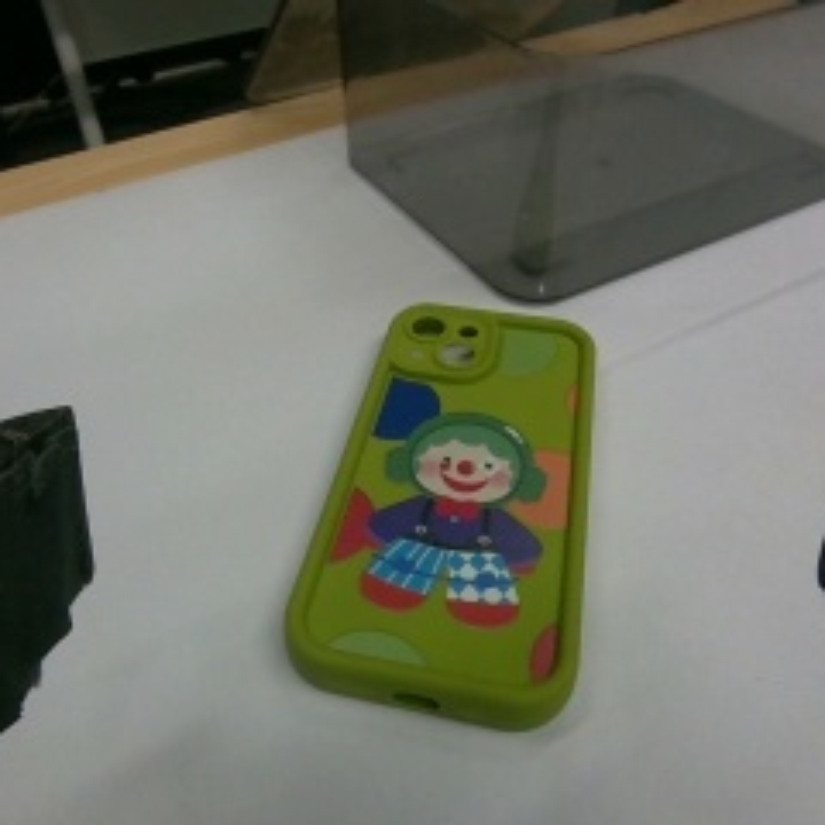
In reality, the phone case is 7.4 centimetres wide.
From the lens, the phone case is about 20.0 centimetres away.
